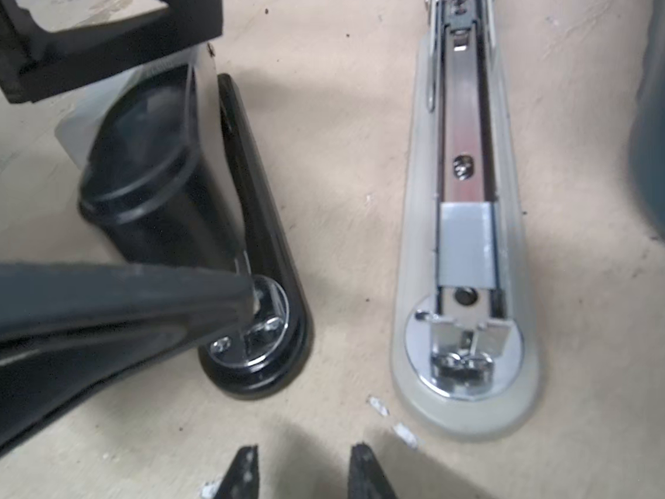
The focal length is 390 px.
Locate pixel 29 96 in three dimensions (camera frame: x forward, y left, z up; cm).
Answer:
(12.0, 9.8, 4.6)

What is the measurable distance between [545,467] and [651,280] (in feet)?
0.184

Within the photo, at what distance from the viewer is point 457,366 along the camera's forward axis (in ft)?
0.317

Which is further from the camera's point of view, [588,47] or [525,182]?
[588,47]

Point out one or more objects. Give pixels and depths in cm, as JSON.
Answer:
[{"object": "chrome plate", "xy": [272, 331], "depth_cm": 11.7}, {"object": "sandy bench", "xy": [344, 145], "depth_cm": 16.4}]

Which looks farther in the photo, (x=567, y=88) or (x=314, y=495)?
(x=567, y=88)

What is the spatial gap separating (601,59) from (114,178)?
175 millimetres

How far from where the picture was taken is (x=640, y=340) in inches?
4.18

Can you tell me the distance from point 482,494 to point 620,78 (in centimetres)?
14.2

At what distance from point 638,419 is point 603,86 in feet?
0.360

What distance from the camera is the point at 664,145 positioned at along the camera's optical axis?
10.0 centimetres

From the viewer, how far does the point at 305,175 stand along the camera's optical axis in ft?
0.525

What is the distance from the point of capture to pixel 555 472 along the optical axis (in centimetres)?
9.5

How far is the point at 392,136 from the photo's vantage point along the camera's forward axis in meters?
0.161

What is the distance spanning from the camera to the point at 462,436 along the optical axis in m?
0.101

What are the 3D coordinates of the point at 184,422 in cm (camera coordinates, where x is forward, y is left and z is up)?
(11.8, 4.6, -4.9)

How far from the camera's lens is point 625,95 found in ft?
0.481

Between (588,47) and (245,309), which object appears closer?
(245,309)
